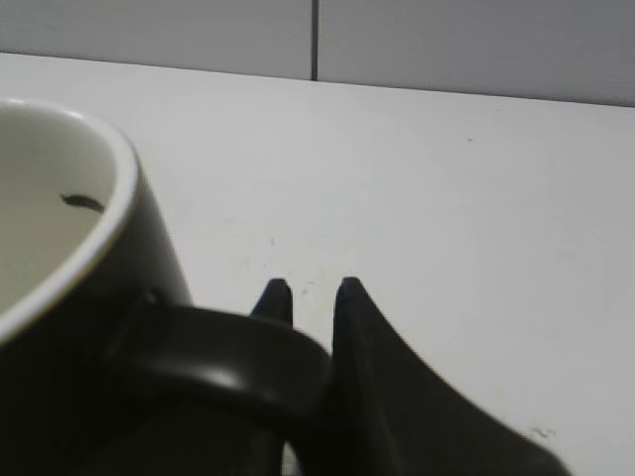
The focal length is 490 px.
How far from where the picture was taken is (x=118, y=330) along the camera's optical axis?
7.4 cm

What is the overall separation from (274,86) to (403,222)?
0.145 meters

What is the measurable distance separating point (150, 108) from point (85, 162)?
0.182m

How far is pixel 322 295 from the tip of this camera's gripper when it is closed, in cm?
4.5

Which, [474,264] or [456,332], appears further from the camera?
[474,264]

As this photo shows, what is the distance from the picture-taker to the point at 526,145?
9.44 inches

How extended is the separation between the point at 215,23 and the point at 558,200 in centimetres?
23.4

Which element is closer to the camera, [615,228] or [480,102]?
[615,228]

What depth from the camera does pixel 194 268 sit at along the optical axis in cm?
17.5

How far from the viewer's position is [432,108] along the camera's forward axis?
27.3 cm

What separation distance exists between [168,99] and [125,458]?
255 mm

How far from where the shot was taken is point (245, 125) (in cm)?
25.8

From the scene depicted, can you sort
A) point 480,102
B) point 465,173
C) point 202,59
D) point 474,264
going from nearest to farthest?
point 474,264 → point 465,173 → point 480,102 → point 202,59

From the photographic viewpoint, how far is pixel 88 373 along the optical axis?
0.067m

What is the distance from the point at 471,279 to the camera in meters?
0.171

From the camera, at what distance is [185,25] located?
323 millimetres

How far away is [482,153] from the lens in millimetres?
235

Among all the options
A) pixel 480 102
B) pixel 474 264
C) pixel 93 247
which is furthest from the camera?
pixel 480 102

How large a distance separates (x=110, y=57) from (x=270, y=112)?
0.152m

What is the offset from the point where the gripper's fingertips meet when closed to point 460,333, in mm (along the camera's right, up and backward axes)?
(46, -10, -32)

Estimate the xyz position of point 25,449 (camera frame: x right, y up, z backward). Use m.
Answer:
(-0.037, -0.029, -0.062)

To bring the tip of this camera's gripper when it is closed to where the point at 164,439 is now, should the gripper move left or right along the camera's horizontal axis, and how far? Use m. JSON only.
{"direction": "left", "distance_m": 0.018}

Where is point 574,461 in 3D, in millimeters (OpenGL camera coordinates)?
(64, -61, -124)

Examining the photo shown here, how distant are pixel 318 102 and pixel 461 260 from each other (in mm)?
140

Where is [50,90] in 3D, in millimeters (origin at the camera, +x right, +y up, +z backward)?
(-160, 77, -292)

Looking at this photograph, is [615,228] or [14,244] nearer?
[14,244]

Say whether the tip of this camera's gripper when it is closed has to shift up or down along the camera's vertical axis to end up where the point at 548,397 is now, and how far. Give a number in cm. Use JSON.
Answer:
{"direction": "down", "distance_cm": 2.4}
